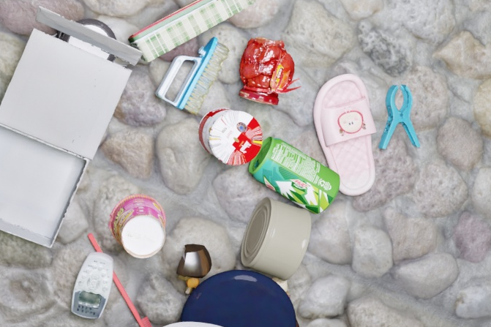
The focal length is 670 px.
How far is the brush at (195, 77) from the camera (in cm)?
112.7
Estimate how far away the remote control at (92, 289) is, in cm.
113.0
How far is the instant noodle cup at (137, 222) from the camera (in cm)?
110.6
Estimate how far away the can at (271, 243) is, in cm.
114.8
